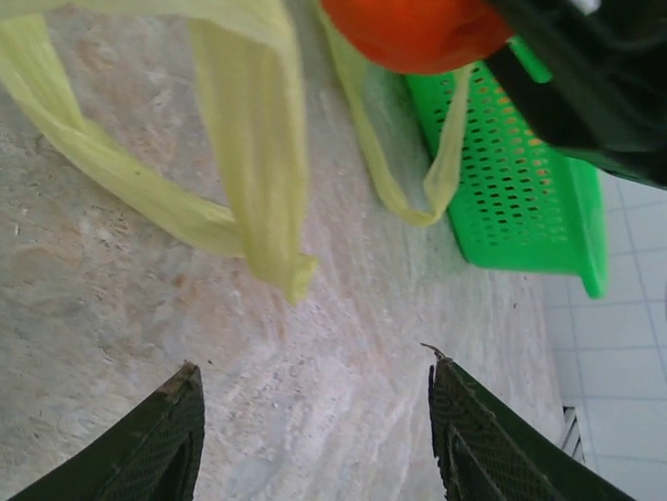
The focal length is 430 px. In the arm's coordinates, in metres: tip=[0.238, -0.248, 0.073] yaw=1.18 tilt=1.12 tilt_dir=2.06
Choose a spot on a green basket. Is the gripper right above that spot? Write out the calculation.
Green basket: at (526, 210)
Going straight down, the gripper lands at: (145, 381)
Gap right in the picture ≈ 0.248 m
Gap up in the picture ≈ 0.111 m
Picture right, in the arm's axes = (cos(yaw), sin(yaw)) = (cos(1.18), sin(1.18)) = (0.381, 0.925)
Picture up, in the arm's axes = (-sin(yaw), cos(yaw)) = (-0.925, 0.381)
Move = gap right × picture right + gap up × picture up = 0.248 × (0.381, 0.925) + 0.111 × (-0.925, 0.381) = (-0.008, 0.272) m
New position = tip + move = (0.238, -0.248) + (-0.008, 0.272) = (0.230, 0.024) m
Length of the move = √((-0.008)² + 0.272²) = 0.272 m
Lined up (within 0.02 m)? 0.272 ≥ 0.02, so no
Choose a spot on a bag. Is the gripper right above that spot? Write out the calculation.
Bag: at (253, 22)
Going straight down, the gripper lands at: (145, 381)
Gap right in the picture ≈ -0.039 m (as if seen from straight overhead; perspective puts the point's pixel right of the landing spot)
Gap up in the picture ≈ 0.061 m
Picture right, in the arm's axes = (cos(yaw), sin(yaw)) = (cos(1.18), sin(1.18)) = (0.381, 0.925)
Picture up, in the arm's axes = (-sin(yaw), cos(yaw)) = (-0.925, 0.381)
Move = gap right × picture right + gap up × picture up = -0.039 × (0.381, 0.925) + 0.061 × (-0.925, 0.381) = (-0.071, -0.013) m
New position = tip + move = (0.238, -0.248) + (-0.071, -0.013) = (0.167, -0.261) m
Length of the move = √((-0.071)² + (-0.013)²) = 0.072 m
Lined up (within 0.02 m)? 0.072 ≥ 0.02, so no
